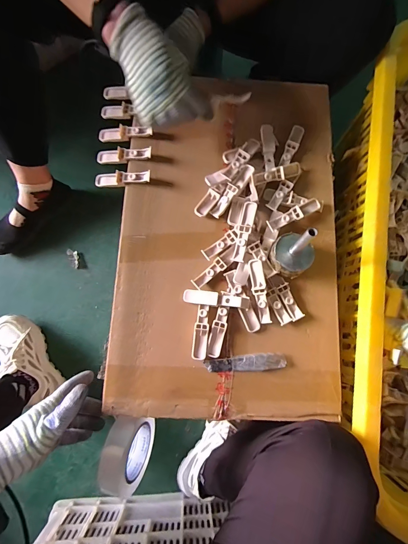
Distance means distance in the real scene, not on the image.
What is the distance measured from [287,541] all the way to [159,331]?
286 millimetres

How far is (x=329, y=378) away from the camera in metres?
0.43

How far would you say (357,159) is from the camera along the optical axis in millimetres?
572

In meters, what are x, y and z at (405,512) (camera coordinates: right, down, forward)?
(0.262, 0.312, 0.378)

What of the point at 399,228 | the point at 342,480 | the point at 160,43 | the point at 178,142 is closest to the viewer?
the point at 342,480

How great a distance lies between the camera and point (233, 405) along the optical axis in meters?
0.43

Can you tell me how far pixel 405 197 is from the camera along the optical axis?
561 mm

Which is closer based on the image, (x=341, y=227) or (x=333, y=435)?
(x=333, y=435)

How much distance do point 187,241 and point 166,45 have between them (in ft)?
0.89

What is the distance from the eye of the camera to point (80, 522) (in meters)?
0.63

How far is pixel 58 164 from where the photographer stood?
74.2cm

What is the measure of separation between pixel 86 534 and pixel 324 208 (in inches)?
31.02

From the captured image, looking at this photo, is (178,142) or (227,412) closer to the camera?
(227,412)

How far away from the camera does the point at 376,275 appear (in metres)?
0.41

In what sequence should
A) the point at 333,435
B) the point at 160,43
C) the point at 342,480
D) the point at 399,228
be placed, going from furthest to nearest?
the point at 399,228 → the point at 160,43 → the point at 333,435 → the point at 342,480

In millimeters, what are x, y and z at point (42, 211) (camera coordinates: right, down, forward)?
(-422, -158, 761)

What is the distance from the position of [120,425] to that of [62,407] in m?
0.10

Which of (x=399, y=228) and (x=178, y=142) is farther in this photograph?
(x=399, y=228)

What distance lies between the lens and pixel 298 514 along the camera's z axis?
0.31 meters

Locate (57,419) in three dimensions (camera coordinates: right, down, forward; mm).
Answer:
(-178, 179, 353)

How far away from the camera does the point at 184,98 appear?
413mm

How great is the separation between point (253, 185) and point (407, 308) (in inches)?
11.73

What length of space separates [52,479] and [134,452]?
0.39 meters
